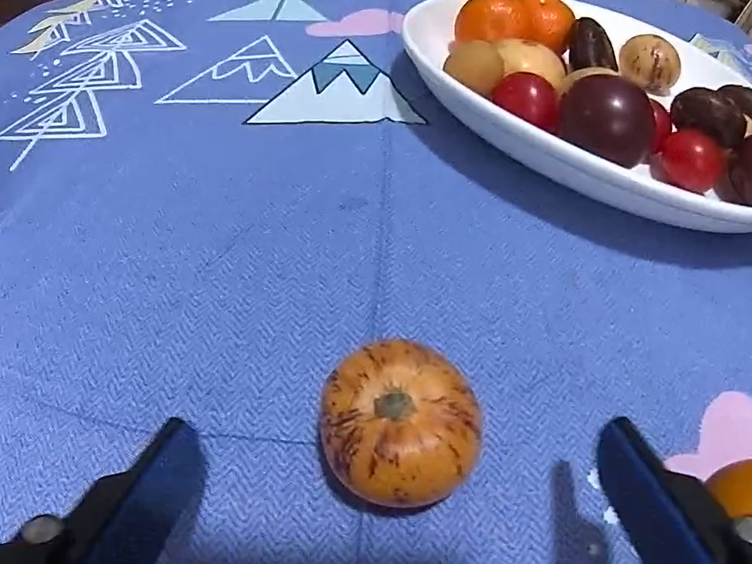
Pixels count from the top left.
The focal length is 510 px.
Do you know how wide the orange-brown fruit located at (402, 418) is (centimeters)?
3.8 cm.

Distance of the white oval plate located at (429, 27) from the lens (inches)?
10.6 in.

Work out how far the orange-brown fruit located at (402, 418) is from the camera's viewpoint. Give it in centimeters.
10.9 cm.

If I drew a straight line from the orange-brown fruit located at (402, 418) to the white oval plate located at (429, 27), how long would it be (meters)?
0.241 m.

